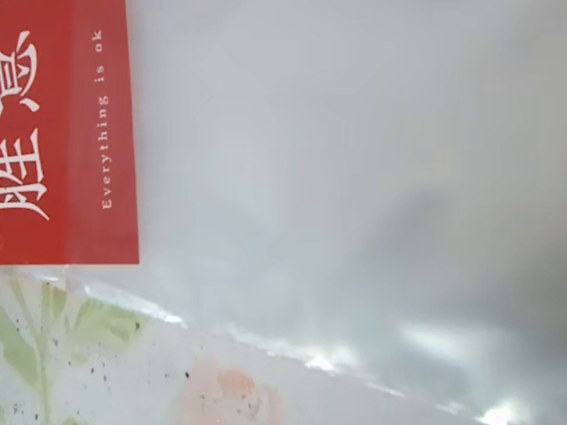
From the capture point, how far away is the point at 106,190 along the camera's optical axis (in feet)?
0.648

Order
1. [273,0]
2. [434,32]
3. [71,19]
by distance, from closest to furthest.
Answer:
[434,32]
[273,0]
[71,19]

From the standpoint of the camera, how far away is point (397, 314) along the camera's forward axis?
0.149 metres

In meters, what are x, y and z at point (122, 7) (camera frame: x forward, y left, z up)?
(0.191, 0.058, 0.068)

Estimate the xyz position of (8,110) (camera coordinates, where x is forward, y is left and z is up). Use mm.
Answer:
(199, 105, 36)

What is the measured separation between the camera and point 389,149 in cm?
14.7

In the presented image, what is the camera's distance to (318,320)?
0.533ft

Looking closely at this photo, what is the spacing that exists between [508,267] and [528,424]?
32 millimetres

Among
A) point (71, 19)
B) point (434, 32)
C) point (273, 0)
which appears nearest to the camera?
point (434, 32)

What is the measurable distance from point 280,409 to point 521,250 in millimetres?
80

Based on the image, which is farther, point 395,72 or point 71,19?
point 71,19

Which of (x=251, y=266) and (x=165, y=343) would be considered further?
(x=165, y=343)

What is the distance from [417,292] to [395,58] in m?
0.054

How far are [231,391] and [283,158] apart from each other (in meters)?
0.071

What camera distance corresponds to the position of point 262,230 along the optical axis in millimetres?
168

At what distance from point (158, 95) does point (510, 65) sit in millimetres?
109

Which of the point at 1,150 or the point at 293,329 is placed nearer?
the point at 293,329

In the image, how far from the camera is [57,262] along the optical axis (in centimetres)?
20.7

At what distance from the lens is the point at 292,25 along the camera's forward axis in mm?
160

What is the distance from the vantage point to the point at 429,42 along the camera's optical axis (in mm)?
140

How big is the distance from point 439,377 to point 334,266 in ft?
0.114

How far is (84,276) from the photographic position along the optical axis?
21.9 cm

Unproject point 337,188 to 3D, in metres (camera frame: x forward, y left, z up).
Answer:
(0.155, -0.013, 0.006)
